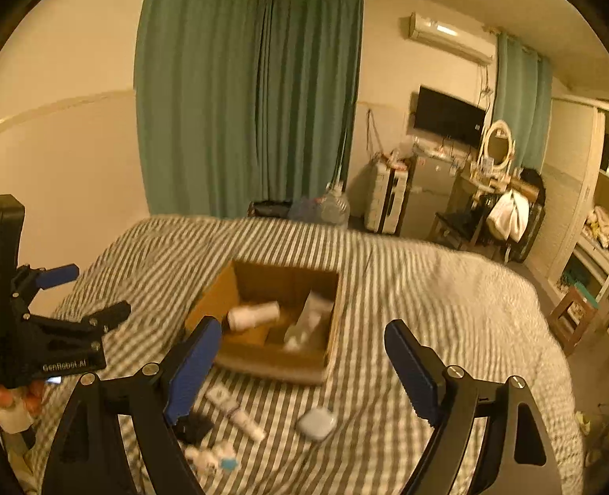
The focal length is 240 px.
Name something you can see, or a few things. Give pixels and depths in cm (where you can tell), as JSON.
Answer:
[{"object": "small white case", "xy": [317, 424], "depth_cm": 29.3}, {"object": "cardboard box", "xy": [224, 295], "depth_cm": 45.2}, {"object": "water jug", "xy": [335, 208]}, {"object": "white sock", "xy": [310, 321], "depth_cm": 37.3}, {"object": "white tube", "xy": [234, 412], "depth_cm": 29.4}, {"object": "white bottle", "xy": [252, 315], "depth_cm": 43.8}]

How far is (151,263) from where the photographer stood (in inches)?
20.07

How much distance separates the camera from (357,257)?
2.069 feet

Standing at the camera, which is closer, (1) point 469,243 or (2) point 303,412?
(2) point 303,412

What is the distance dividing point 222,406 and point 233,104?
1.905 metres

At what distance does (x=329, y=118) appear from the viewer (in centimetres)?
210.6

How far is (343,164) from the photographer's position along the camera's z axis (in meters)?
2.298

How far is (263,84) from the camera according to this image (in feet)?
6.310

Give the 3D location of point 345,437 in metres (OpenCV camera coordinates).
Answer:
(0.056, 0.257, 0.254)

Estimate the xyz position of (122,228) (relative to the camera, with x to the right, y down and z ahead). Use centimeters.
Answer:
(-69.3, -7.9, 74.1)

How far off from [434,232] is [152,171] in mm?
1958

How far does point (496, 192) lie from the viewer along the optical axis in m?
1.165

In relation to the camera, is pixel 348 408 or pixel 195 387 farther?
pixel 348 408

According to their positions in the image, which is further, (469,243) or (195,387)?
(469,243)

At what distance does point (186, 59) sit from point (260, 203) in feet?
5.479

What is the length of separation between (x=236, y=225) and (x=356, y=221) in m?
1.734

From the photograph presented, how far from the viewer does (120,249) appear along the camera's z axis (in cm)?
59.0

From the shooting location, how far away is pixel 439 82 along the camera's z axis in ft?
5.409
